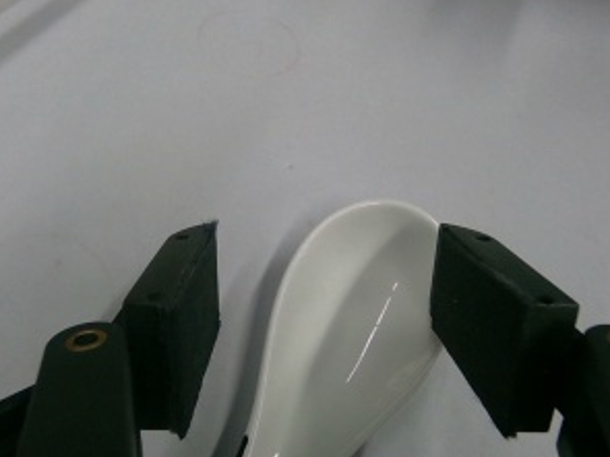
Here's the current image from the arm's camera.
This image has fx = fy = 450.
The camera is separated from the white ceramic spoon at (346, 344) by 101 millimeters.
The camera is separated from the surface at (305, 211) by 140 millimeters.
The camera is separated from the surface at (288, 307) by 101 millimeters.
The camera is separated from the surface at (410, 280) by 110 millimeters.
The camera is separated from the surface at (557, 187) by 171 millimeters.
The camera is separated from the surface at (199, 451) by 101 millimeters.
